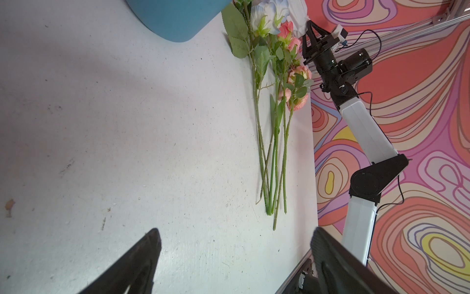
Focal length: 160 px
Camera view: the blue vase at (175, 18) left or right of the gripper? Answer in JSON.
Answer: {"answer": "left"}
I need to know whether the pink rose at (287, 90) is less than 300 mm from the hand's fingertips. Answer in JSON.
Answer: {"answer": false}
What distance along the pointing axis separates the jaws from the blue vase at (175, 18), in mm? Answer in JSON.
Answer: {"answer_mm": 152}
Self-check: in my camera frame, up or down to aim at the blue vase at (175, 18)? Answer in JSON.
Answer: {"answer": "up"}
